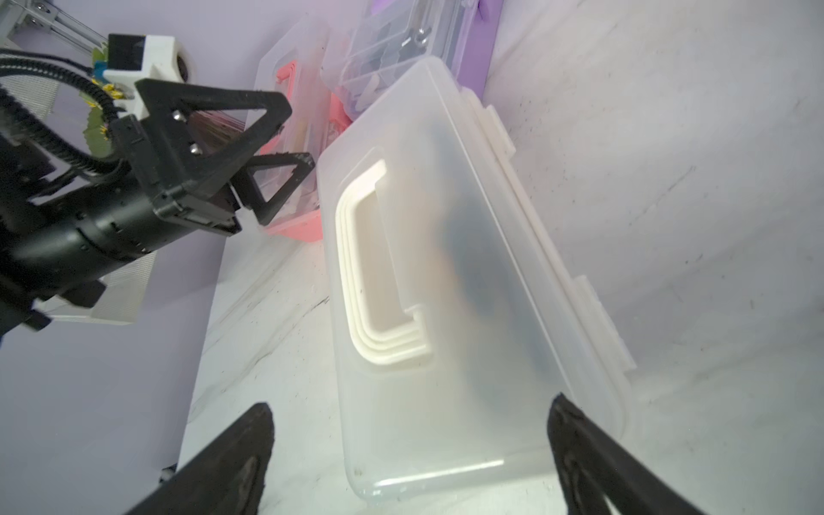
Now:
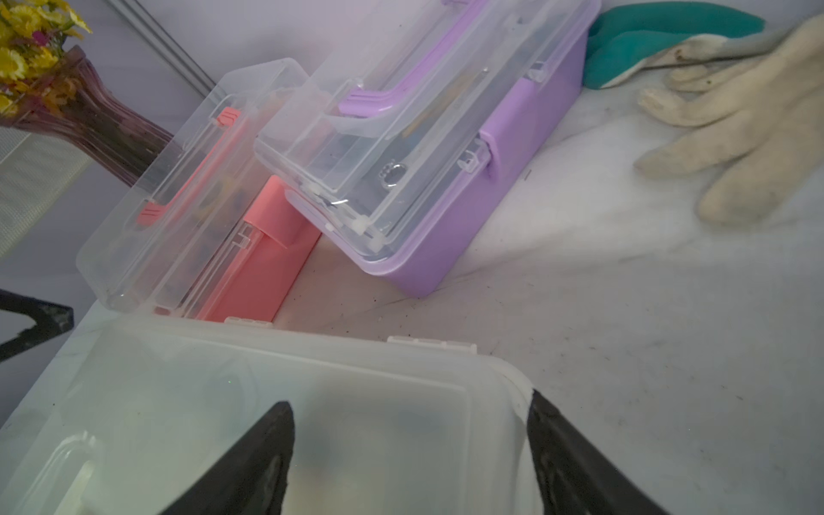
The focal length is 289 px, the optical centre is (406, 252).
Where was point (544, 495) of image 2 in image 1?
on the gripper
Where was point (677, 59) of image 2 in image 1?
out of view
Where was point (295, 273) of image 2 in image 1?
hidden
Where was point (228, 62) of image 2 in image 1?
[240, 85]
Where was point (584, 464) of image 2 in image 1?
on the gripper
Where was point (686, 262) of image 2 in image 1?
out of view
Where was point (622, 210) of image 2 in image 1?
out of view
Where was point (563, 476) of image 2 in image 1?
on the gripper
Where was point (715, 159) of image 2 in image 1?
out of view
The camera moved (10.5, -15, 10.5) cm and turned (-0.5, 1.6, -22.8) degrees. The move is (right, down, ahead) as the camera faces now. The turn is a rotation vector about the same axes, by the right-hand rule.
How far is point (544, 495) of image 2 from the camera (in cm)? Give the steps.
Same point in image 1: it moves with the camera, so can't triangulate
Estimated depth ≈ 8.4 cm
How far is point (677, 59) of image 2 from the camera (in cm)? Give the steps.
Same point in image 1: out of view, so can't triangulate
Estimated depth ≈ 23.1 cm
